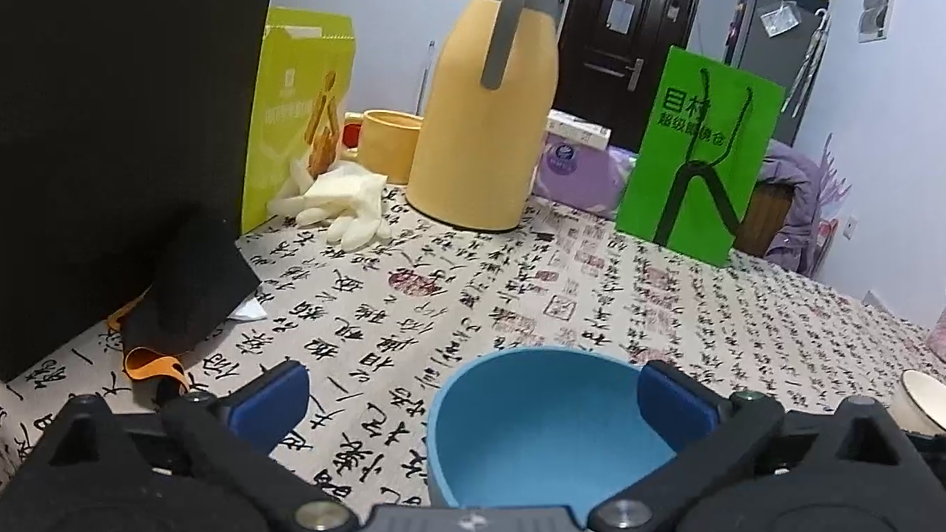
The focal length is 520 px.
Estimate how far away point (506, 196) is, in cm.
59.1
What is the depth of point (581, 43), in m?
4.86
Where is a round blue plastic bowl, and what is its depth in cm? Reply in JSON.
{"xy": [540, 434], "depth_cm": 26.4}
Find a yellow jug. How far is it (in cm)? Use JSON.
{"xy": [487, 109], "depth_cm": 53.8}
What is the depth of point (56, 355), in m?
0.23
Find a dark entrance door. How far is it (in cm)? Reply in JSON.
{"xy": [622, 54], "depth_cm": 475.9}
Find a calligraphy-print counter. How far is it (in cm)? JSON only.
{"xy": [616, 303], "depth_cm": 51.0}
